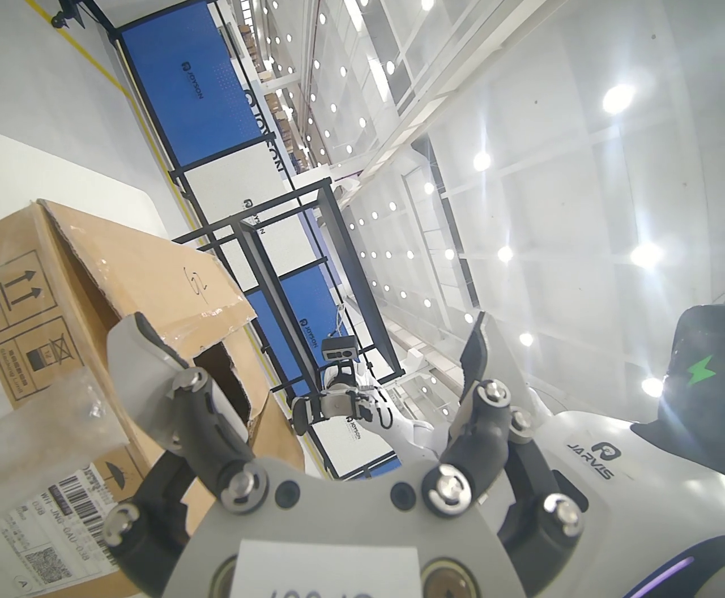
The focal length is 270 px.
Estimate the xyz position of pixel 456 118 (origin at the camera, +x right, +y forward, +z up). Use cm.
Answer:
(192.5, 462.2, 325.6)

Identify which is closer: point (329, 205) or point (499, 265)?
point (329, 205)

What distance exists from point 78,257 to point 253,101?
3.341 meters

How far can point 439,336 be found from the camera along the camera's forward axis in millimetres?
7182

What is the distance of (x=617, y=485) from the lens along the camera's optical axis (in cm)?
31.6

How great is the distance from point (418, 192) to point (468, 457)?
6420mm

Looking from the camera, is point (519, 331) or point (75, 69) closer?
point (75, 69)

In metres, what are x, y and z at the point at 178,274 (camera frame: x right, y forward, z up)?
(-0.166, 0.264, 0.029)

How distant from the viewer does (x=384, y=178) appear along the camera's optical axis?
6.327 metres

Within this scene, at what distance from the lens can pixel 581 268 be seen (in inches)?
165.27

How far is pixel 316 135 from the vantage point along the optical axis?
621.1cm

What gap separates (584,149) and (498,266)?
87.51 inches

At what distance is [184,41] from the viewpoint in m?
2.467

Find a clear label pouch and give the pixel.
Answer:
[50,408]

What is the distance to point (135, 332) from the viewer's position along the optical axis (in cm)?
8.3

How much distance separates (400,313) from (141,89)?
21.150 ft

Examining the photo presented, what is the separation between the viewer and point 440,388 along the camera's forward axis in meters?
6.652

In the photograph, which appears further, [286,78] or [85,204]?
[286,78]
